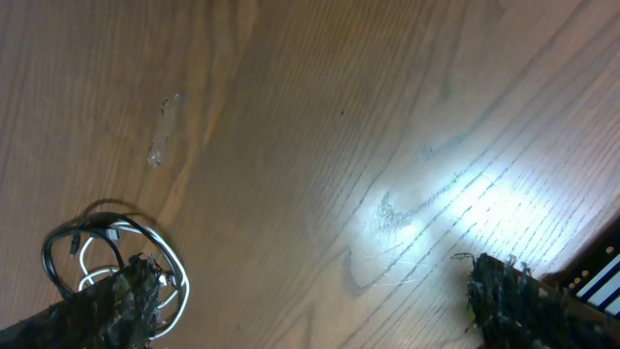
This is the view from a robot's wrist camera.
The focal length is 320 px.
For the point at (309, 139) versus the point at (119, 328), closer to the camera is the point at (119, 328).
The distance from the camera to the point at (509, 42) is 25.5 cm.
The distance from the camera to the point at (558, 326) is 6.3 cm.
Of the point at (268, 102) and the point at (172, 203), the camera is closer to the point at (268, 102).
